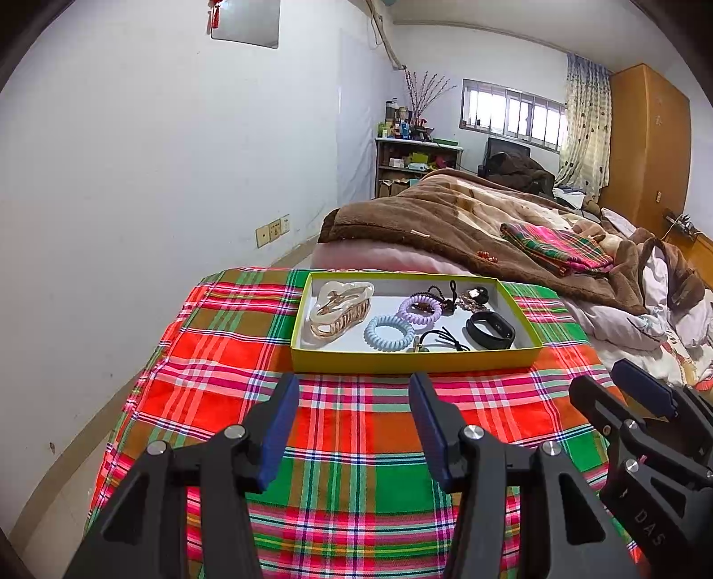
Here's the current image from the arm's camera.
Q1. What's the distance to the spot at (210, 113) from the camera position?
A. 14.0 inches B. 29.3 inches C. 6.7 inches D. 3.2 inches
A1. B

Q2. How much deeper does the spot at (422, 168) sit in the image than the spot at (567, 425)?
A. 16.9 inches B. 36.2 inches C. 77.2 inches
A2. C

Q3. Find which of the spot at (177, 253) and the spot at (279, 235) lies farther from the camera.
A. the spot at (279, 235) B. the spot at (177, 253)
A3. A

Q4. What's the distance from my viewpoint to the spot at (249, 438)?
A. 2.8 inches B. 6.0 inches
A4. A

